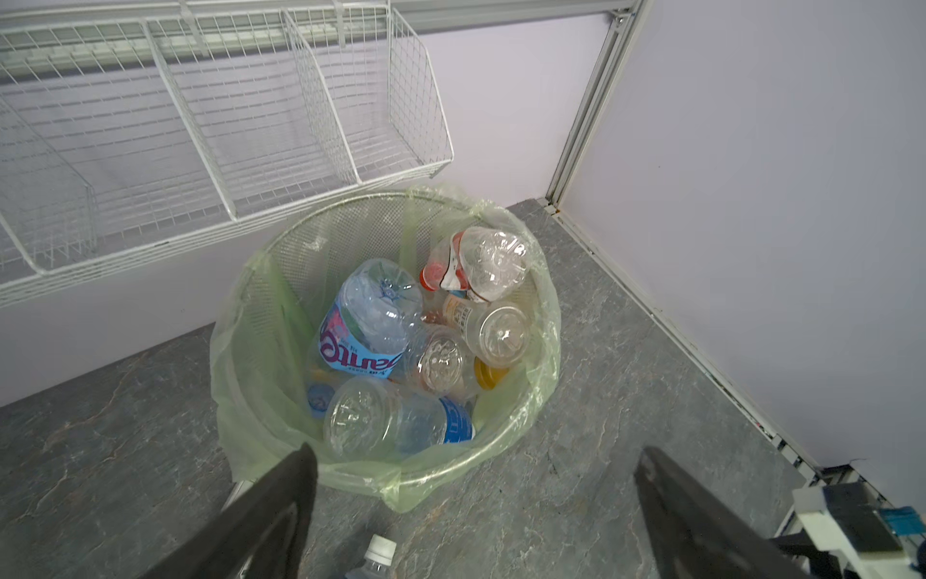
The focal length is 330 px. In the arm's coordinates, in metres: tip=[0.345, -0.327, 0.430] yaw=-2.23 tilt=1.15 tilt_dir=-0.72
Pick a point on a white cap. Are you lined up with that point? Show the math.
White cap: at (381, 549)
Going straight down, the gripper lands at: (423, 547)
Offset right in the image: about -0.049 m
Offset up in the image: about -0.004 m
Image right, in the arm's axes = (cos(yaw), sin(yaw)) = (cos(-2.23), sin(-2.23)) = (-0.612, -0.790)
Image up, in the arm's axes = (-sin(yaw), cos(yaw)) = (0.790, -0.612)
Move = offset right * image right + offset up * image up = -0.049 * (-0.612, -0.790) + (-0.004) * (0.790, -0.612) = (0.027, 0.041) m
Target = tip + move = (0.345, -0.327) + (0.027, 0.041) = (0.372, -0.286) m
Length of the move = sqrt(0.027^2 + 0.041^2) = 0.049 m
Lined up (within 0.02 m)? 0.049 >= 0.02, so no
